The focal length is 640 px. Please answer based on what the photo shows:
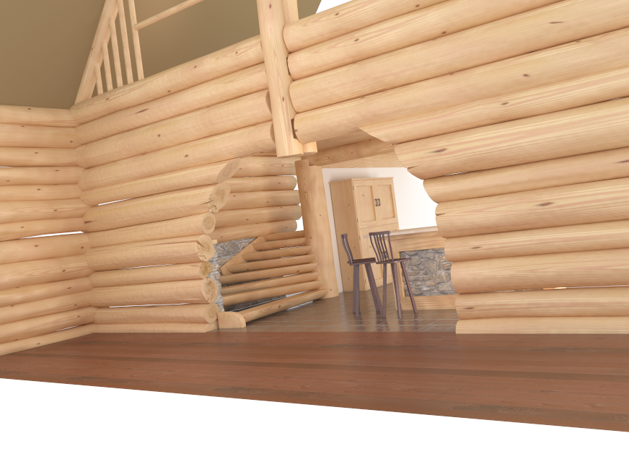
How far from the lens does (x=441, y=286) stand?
32.7ft

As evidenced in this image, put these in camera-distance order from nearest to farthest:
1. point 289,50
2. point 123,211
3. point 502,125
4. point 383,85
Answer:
point 502,125 < point 383,85 < point 289,50 < point 123,211

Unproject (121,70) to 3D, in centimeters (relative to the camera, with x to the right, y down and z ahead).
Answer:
(-389, -334, 1276)

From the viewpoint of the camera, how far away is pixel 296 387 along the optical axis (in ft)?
20.7

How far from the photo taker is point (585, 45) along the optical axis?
690cm

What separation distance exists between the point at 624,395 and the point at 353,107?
16.6 ft

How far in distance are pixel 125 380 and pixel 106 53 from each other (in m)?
6.90

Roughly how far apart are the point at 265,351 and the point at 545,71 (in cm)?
478

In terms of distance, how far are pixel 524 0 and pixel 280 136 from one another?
369 centimetres

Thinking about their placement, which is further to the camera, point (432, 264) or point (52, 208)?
point (52, 208)

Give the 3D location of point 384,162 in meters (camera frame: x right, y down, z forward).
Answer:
(1.76, -1.85, 16.05)

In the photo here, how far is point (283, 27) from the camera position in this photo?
927cm

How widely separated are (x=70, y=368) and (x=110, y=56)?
6433 millimetres

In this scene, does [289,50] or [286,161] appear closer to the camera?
[289,50]

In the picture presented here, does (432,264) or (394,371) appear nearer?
(394,371)

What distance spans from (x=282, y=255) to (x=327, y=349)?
5.58m

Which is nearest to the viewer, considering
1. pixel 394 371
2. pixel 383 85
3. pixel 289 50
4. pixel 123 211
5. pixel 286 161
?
pixel 394 371

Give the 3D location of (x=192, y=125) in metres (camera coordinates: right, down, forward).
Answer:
(-2.01, -1.82, 10.41)

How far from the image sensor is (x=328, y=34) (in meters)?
8.85

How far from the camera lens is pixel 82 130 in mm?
12233

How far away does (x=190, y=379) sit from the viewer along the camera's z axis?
720 centimetres

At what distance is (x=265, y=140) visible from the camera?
9.55m

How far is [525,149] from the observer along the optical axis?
24.0 feet
